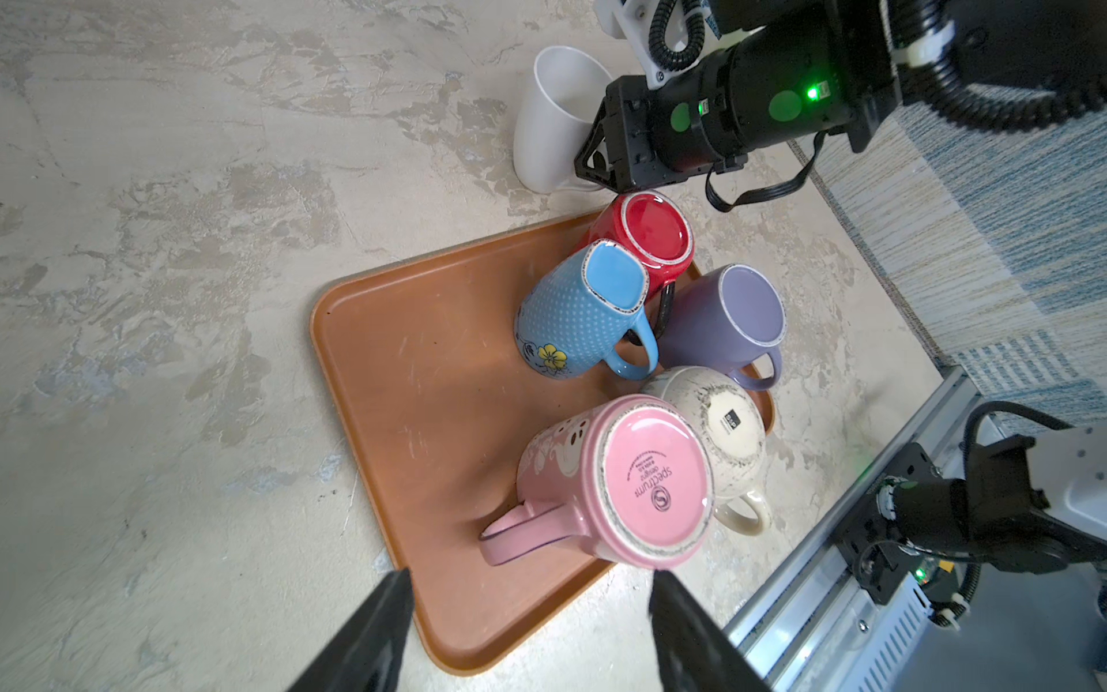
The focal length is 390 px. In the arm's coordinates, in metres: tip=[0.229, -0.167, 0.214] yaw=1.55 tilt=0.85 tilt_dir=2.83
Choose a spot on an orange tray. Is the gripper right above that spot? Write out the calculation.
Orange tray: pixel (383, 360)
Spot straight below the gripper: (439, 509)
Offset right in the image ~ -0.048 m
Offset up in the image ~ 0.100 m
Image right, in the arm's axes = (cos(yaw), sin(yaw)) = (cos(1.55), sin(1.55)) = (0.021, 1.000)
Image up, in the arm's axes = (-sin(yaw), cos(yaw)) = (-1.000, 0.021)
Move = offset right * image right + offset up * image up = -0.048 * (0.021, 1.000) + 0.100 * (-1.000, 0.021) = (-0.101, -0.046) m
Goal = tip + move = (0.229, -0.167) + (-0.101, -0.046) = (0.128, -0.213) m
Distance to move = sqrt((-0.101)**2 + (-0.046)**2) = 0.111 m
Lined up (within 0.02 m)? 0.111 >= 0.02, so no
